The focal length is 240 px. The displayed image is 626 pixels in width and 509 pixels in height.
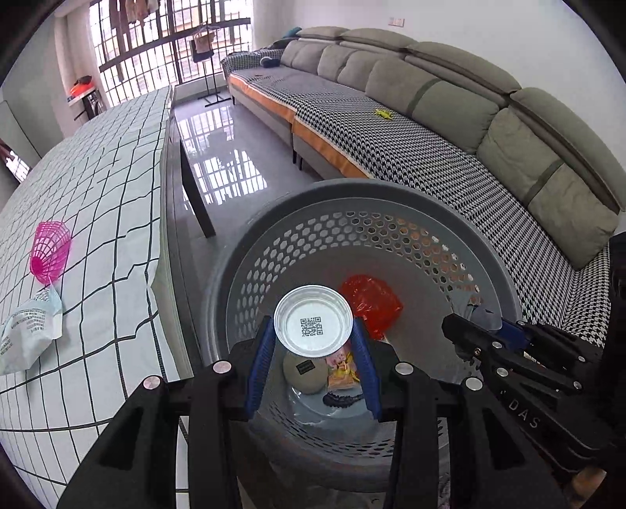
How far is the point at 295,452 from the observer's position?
0.099 metres

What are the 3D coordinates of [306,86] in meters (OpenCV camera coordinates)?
(-0.052, -1.143, 1.257)

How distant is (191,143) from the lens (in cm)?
171.4

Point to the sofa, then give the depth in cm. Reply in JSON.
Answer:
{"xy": [430, 157], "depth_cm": 76.6}

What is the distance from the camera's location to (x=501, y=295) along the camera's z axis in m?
0.169

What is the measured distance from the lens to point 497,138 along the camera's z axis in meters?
0.720

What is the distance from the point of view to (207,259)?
3.377 ft

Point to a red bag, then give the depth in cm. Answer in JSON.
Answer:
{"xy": [371, 302], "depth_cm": 29.4}

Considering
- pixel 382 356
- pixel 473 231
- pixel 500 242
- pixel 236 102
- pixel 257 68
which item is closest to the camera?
pixel 382 356

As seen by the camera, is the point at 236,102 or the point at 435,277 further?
the point at 236,102

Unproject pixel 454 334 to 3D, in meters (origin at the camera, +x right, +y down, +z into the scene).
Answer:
(0.092, 0.048, 0.134)

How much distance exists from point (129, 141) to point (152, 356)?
36.2cm

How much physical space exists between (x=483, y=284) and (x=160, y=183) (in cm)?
33.0

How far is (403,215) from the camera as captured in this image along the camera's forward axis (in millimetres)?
242

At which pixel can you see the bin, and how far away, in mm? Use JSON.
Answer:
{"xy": [391, 219], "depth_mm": 251}

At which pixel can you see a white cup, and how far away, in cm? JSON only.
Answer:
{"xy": [313, 321], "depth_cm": 12.6}

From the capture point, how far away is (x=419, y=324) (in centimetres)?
28.7

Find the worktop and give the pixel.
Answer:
[97,188]

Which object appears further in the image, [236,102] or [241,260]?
[236,102]

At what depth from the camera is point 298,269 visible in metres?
0.280

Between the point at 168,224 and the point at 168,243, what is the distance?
0.076ft

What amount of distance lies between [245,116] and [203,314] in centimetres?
246.5

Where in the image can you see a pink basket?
[50, 251]
